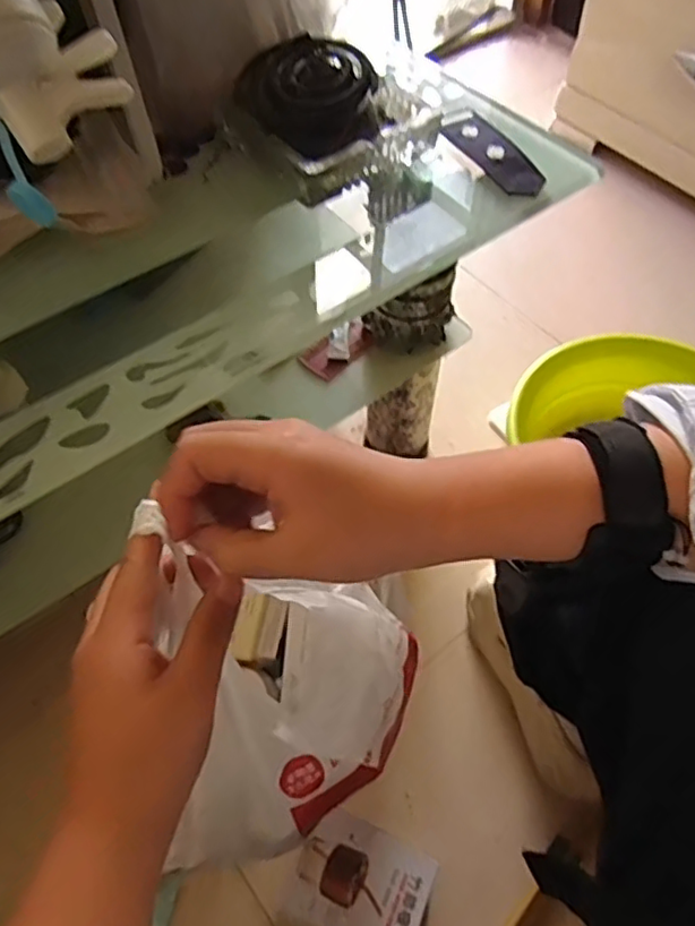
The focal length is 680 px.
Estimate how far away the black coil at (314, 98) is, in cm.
57.3
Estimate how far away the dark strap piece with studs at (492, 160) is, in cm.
61.6
